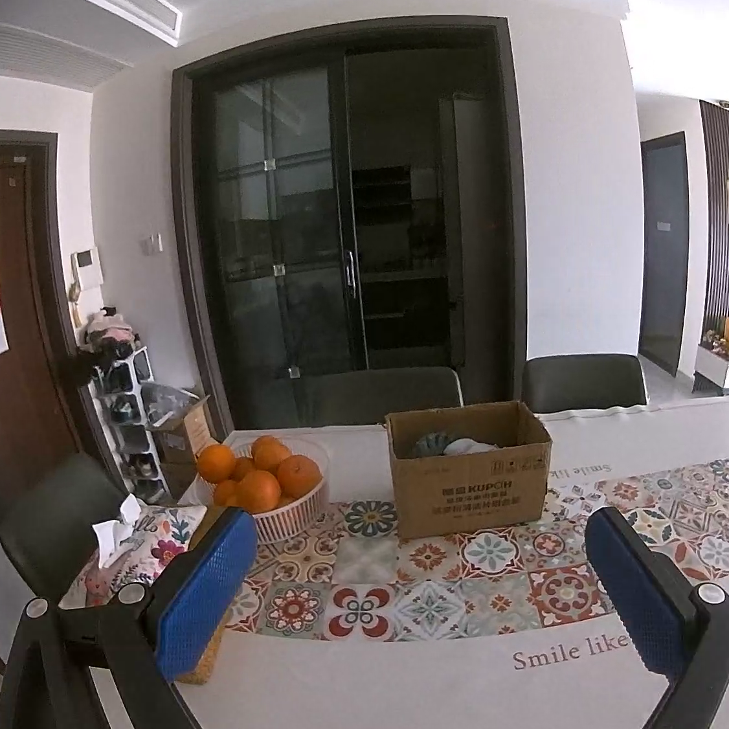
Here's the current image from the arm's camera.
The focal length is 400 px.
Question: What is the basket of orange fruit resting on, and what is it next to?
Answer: The basket is on the table, to the left of an open cardboard box.

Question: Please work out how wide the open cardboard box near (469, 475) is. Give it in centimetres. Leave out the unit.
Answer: 23.0

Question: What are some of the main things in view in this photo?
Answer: Table, fruit basket, cardboard boxes, chairs, tissues, shoe rack, glass door

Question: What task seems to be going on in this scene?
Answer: A gripper with two blue-padded fingers is held over a dining table, perhaps about to handle the items there.

